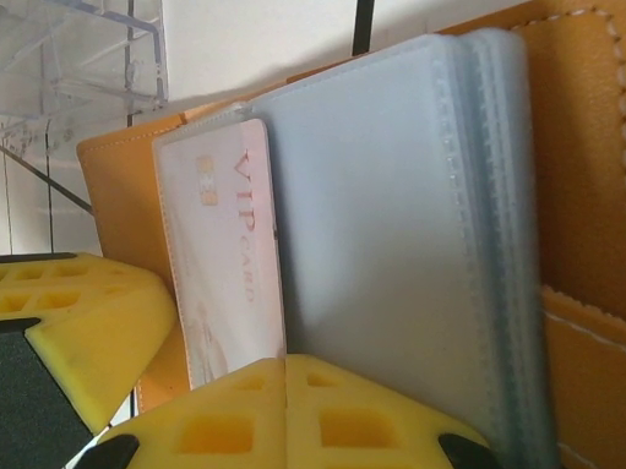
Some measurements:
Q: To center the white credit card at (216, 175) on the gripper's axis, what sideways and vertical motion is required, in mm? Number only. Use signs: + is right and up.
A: [-14, +34]
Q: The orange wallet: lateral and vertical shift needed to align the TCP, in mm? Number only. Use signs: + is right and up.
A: [+33, +65]
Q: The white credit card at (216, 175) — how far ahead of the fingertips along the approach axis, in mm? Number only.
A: 23
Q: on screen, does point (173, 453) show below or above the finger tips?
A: below
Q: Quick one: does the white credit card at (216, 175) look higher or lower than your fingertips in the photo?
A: higher
